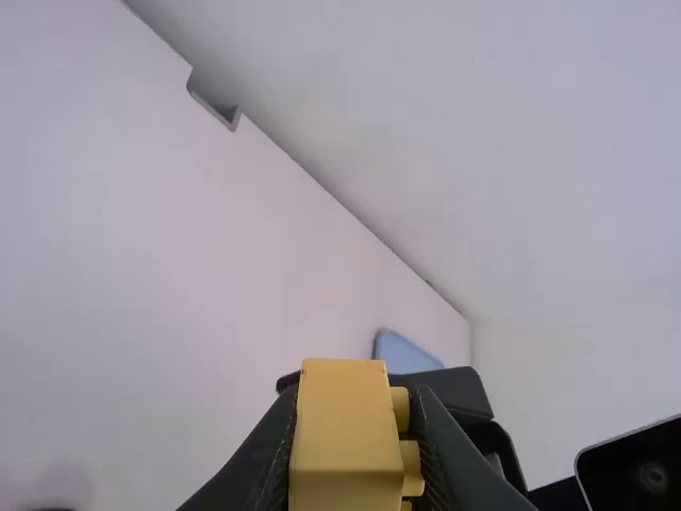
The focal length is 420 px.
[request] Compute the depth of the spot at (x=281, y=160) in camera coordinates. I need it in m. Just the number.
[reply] 0.505
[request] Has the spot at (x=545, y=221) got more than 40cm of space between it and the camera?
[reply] yes
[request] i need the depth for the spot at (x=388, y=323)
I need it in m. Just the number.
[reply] 0.672
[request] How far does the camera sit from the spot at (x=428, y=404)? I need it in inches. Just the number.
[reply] 3.2
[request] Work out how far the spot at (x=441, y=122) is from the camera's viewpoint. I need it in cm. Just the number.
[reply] 47.1
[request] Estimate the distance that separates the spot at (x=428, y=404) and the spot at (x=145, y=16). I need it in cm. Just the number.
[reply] 45.3
